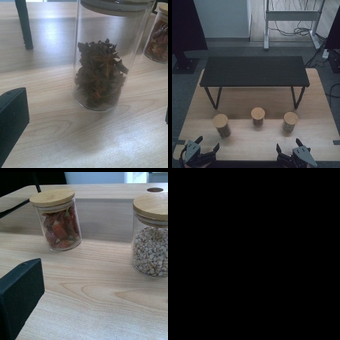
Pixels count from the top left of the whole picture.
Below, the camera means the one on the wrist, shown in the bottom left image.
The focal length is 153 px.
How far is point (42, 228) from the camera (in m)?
0.25
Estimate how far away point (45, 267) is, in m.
0.23
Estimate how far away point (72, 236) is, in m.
0.26
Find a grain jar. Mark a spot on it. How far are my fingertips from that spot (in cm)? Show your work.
Where the fingertips would meet: pixel (111, 265), depth ≈ 11.2 cm
Grain jar: pixel (160, 238), depth ≈ 16.8 cm
Forward = object depth − fingertip depth = 16.8 − 11.2 = 5.6 cm
Right of the fingertips ≈ 5.9 cm
Down from the fingertips ≈ -2.6 cm
Distance = √(forward² + right² + down²) = √(5.6² + 5.9² + (-2.6)²) = 8.5 cm
